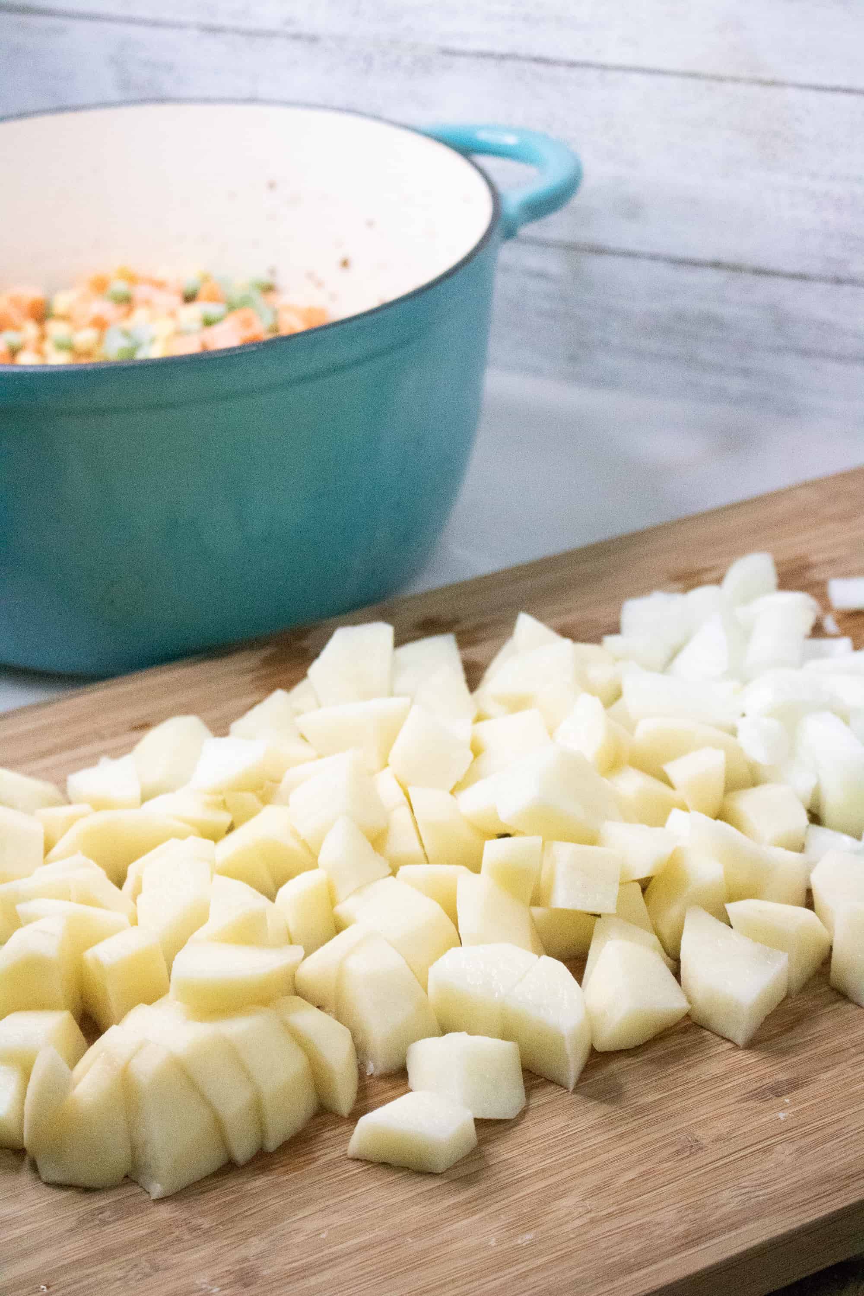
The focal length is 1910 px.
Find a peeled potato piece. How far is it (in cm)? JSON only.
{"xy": [415, 1133], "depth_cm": 39.2}
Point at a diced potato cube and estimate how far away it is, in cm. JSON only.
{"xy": [729, 977], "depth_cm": 41.8}
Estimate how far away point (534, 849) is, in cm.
43.5
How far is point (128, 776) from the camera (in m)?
0.479
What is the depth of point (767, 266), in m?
0.644
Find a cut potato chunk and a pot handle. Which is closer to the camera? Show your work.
Cut potato chunk: pixel (167, 1124), depth ≈ 39.3 cm
Pot handle: pixel (519, 150), depth ≈ 58.3 cm
Depths: 39.3 < 58.3
Closer: cut potato chunk
